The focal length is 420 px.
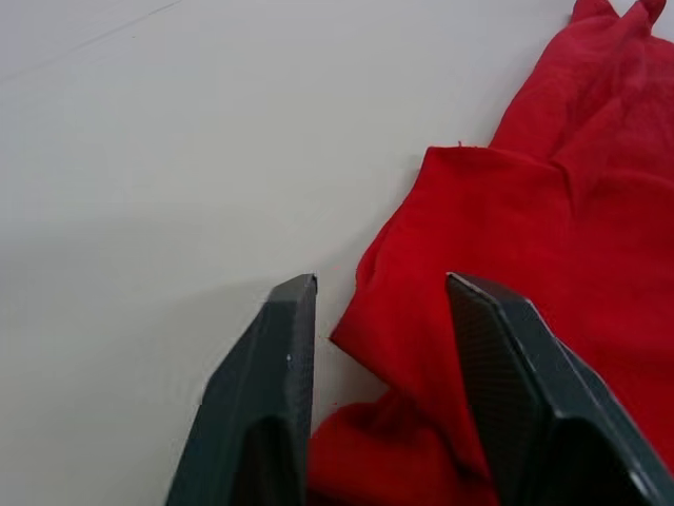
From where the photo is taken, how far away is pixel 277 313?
74 millimetres

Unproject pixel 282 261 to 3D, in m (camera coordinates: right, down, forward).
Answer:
(-0.017, 0.003, 0.133)

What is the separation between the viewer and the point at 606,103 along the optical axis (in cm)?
19.9

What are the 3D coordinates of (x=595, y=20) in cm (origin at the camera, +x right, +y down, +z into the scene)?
(15.8, -14.1, 25.0)

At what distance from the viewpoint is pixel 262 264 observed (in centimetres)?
13.3

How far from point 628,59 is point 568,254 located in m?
0.150

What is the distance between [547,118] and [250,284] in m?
0.157

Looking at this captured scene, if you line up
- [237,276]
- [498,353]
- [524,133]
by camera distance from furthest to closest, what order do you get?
[524,133]
[237,276]
[498,353]

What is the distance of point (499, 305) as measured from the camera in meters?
0.072

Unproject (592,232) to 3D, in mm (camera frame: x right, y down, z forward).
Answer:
(97, -7, 155)

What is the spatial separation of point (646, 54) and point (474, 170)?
16.0 cm

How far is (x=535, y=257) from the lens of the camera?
5.59 inches

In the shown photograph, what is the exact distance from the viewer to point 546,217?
153mm

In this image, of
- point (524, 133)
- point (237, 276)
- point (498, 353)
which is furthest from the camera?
point (524, 133)

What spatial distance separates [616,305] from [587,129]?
0.091 m

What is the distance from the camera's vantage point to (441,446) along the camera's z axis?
8.4 cm

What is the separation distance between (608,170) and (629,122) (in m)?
0.042

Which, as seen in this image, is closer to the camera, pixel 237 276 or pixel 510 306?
pixel 510 306

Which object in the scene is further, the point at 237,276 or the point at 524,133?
the point at 524,133

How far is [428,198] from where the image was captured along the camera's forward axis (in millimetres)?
155

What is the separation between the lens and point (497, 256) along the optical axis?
0.460 ft

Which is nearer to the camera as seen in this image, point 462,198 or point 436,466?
point 436,466
